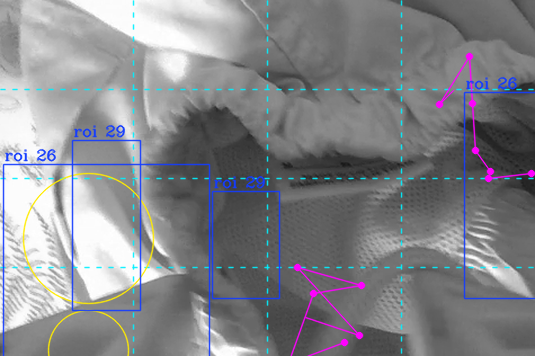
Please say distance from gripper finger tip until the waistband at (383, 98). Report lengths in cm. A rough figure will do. Straight-line range from the fingertips to the waistband at (383, 98): 5 cm.
